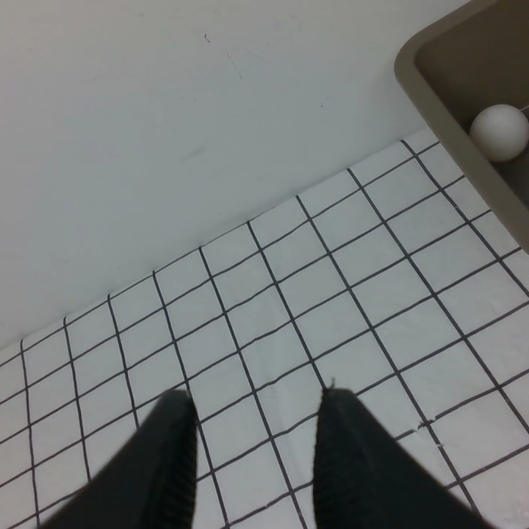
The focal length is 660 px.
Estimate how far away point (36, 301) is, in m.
0.59
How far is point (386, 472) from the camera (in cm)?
8.7
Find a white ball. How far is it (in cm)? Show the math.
Position in the image: (501, 123)
Edges: (483, 111), (520, 153)
Apparent size = √((520 − 483)² + (153 − 111)²) = 56 px
Real size ≈ 4.0 cm
Depth = focal length × real size ÷ apparent size = 660 × 4.0 ÷ 56 = 47.1 cm
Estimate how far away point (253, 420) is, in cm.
46.3
